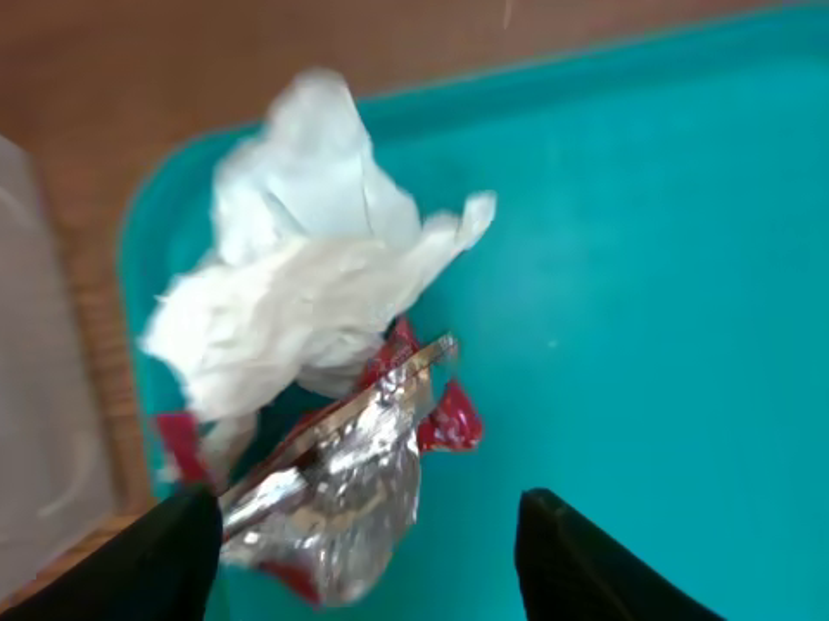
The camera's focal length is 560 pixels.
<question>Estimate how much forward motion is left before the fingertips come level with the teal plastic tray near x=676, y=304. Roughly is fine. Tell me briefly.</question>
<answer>0.12 m ahead.</answer>
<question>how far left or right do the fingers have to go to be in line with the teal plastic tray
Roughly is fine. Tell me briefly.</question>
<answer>0.11 m to the right, approximately.</answer>
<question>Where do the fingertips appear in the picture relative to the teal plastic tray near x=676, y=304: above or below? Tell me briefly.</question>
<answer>The fingertips appear below the teal plastic tray near x=676, y=304 in the picture.</answer>
